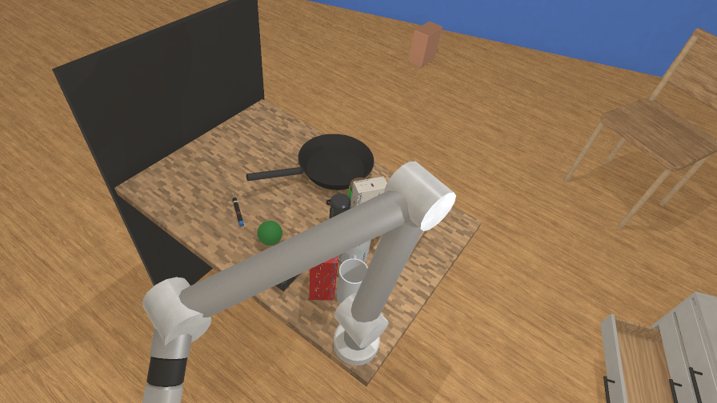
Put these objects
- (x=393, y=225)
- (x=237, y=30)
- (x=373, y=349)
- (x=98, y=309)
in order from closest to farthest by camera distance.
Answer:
(x=393, y=225) → (x=373, y=349) → (x=237, y=30) → (x=98, y=309)

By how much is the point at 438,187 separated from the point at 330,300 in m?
0.527

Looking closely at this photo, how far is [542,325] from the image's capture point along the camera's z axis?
1.900 metres

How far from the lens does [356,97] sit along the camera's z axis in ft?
9.506

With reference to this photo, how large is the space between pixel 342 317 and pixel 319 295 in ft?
0.572

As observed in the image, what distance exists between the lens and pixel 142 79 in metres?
1.173

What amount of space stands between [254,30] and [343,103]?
143.7 centimetres

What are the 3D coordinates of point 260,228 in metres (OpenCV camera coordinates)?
(-0.258, 0.070, 1.157)

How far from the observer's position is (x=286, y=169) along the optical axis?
131.7 cm

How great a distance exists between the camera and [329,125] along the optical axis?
266.9 cm

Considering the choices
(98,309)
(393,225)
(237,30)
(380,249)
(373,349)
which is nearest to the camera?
(393,225)

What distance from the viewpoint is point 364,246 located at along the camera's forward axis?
1113 millimetres

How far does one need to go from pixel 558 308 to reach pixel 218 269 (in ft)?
5.034

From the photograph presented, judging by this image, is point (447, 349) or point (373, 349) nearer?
point (373, 349)

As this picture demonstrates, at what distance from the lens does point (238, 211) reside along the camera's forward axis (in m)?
1.245

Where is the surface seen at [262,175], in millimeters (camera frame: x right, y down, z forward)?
(-280, -75, 1276)

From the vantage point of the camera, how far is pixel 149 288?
1.836 m

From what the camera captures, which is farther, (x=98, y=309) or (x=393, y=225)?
(x=98, y=309)

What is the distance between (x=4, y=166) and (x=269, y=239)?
188.4cm

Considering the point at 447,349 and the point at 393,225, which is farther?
the point at 447,349

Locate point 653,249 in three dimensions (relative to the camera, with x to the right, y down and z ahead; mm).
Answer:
(1512, 244, 2256)

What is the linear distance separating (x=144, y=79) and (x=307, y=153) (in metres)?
0.507

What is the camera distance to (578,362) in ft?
5.906
